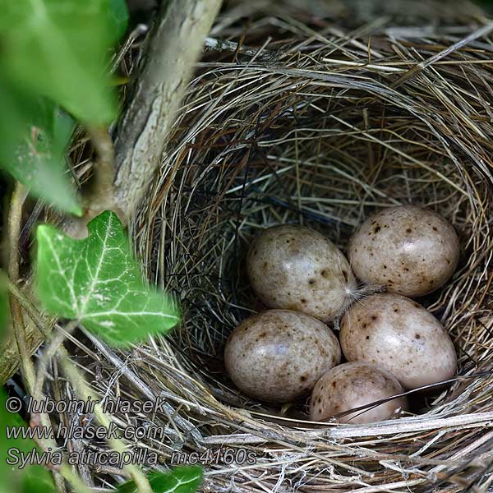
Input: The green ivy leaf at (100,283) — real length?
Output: 2.0 cm, roughly.
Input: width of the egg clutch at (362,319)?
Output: I'd say 3.7 cm.
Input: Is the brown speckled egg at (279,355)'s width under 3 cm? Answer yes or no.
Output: Yes
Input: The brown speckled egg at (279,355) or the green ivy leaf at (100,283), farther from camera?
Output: The brown speckled egg is farther.
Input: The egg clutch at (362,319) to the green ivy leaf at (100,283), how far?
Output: Best guess: 5.4 cm.
